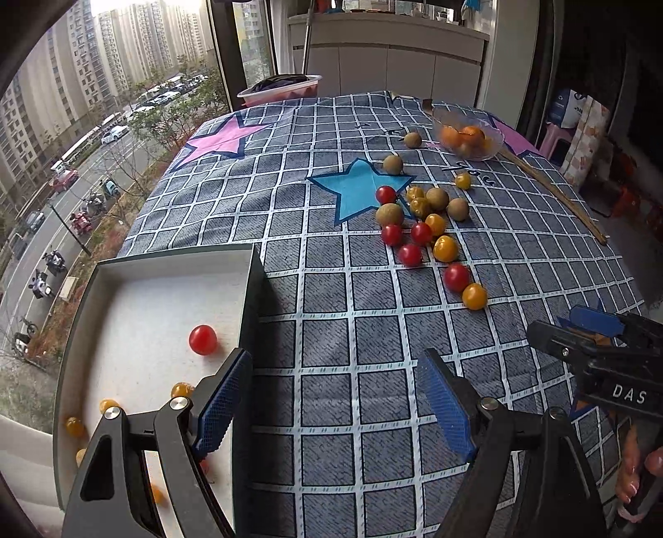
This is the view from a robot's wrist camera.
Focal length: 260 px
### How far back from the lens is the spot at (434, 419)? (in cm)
15

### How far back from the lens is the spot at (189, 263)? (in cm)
21

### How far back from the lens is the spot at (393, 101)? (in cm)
45

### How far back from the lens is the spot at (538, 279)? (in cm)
20

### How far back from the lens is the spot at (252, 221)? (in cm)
26

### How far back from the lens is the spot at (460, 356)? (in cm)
17

